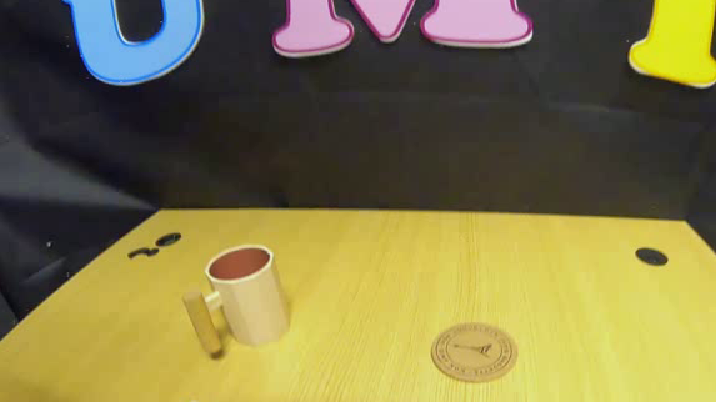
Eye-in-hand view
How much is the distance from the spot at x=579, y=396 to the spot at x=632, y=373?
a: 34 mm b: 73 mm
b

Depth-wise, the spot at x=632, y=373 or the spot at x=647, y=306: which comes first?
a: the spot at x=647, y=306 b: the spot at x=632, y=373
b

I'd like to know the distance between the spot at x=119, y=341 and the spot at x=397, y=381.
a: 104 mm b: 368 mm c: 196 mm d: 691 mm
b

